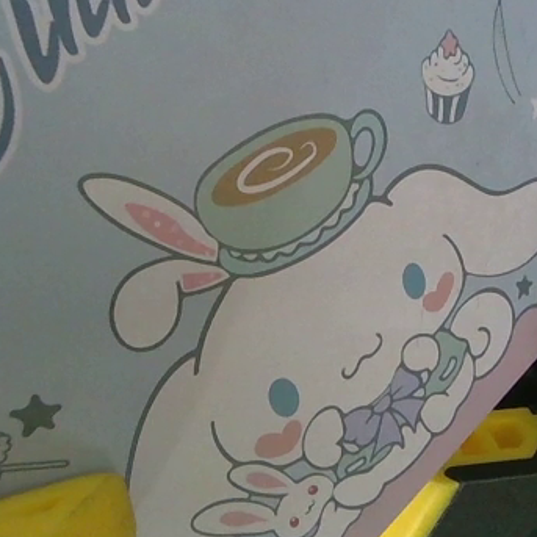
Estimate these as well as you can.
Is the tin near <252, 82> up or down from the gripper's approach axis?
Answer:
Up.
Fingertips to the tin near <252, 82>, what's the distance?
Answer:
65 mm.
